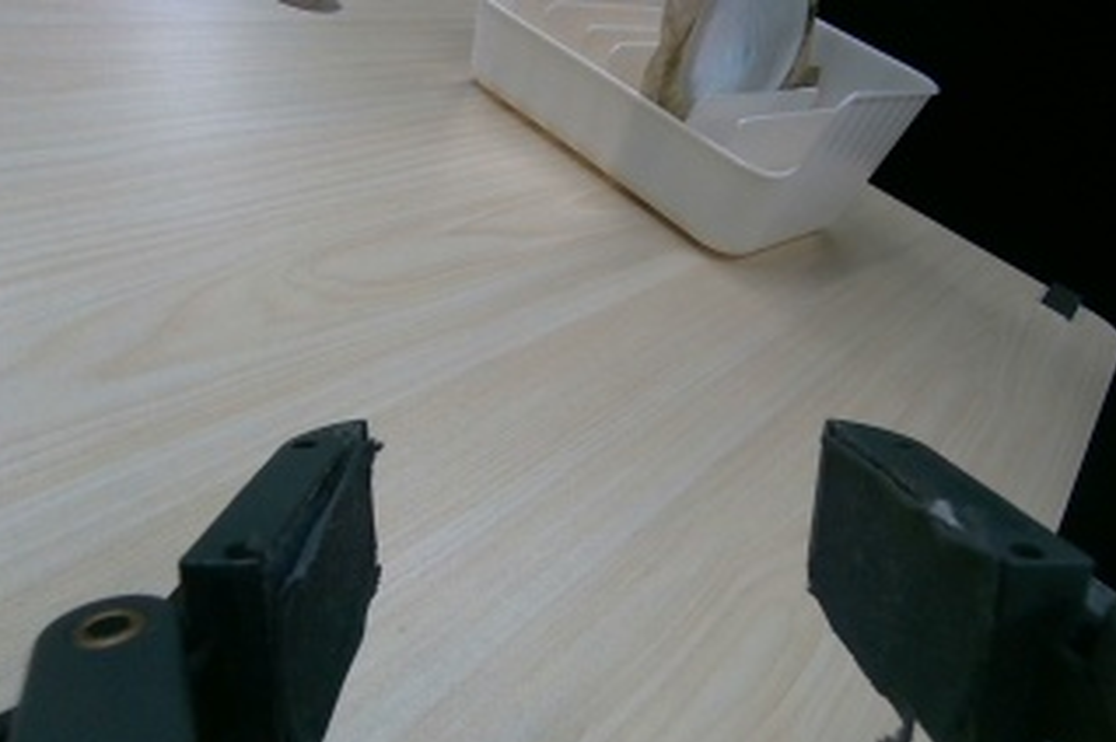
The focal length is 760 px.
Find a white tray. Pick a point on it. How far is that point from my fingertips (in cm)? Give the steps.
Where the fingertips would meet: at (600, 470), depth ≈ 11.4 cm
White tray: at (750, 173), depth ≈ 34.4 cm
Ahead = object depth - fingertip depth = 34.4 - 11.4 = 23.0 cm
Right of the fingertips ≈ 8.8 cm
Down from the fingertips ≈ -12.0 cm
Total distance = √(ahead² + right² + down²) = √(23.0² + 8.8² + (-12.0)²) = 27.4 cm
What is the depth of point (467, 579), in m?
0.204
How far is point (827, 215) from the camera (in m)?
0.416
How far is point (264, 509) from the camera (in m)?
0.075
